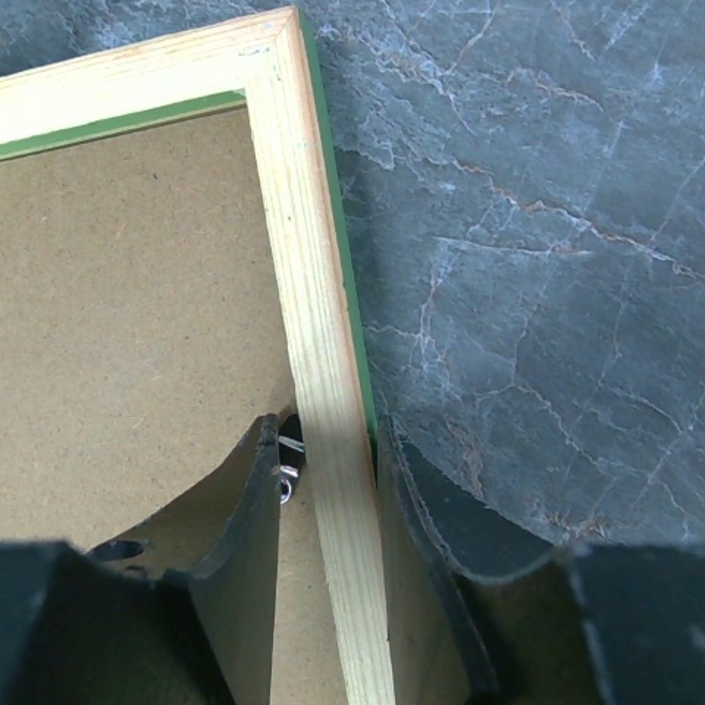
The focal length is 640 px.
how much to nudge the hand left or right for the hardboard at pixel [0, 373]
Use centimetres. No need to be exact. Something like 9cm to the left.
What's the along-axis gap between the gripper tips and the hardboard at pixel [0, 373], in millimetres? Close to 18mm.
